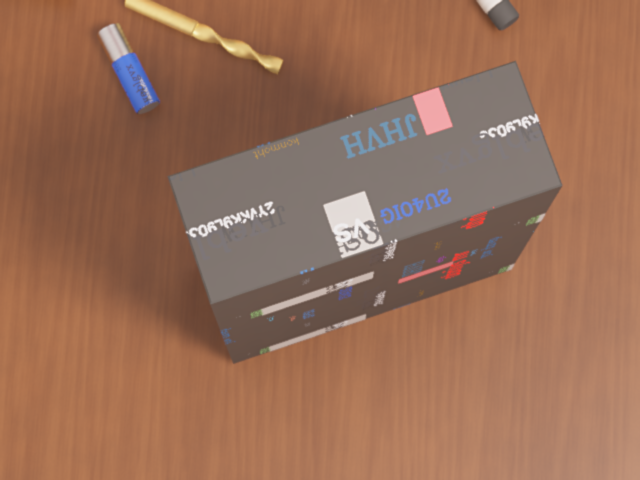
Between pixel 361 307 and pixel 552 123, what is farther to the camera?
pixel 552 123

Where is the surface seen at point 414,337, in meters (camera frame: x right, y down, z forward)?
(0.051, 0.052, 0.991)

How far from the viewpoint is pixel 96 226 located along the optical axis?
39.44 inches

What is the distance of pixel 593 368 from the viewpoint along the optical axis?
98.8 cm

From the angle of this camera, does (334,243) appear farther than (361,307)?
No

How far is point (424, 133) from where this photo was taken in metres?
0.790

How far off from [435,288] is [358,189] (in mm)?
193

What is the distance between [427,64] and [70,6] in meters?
0.201

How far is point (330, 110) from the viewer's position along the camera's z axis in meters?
1.014

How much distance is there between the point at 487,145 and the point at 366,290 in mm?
130

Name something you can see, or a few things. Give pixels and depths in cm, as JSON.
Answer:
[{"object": "battery", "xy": [128, 68], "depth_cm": 100.3}, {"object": "box", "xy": [368, 211], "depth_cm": 78.3}]

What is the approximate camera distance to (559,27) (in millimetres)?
1023

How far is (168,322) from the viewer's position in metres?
0.992

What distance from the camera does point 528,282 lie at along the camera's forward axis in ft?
3.269

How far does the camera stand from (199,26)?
1.016 m

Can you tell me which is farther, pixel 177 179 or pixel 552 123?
pixel 552 123

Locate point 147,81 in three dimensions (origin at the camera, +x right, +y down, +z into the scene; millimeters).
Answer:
(-94, -87, 1005)

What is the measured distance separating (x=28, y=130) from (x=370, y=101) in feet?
0.620
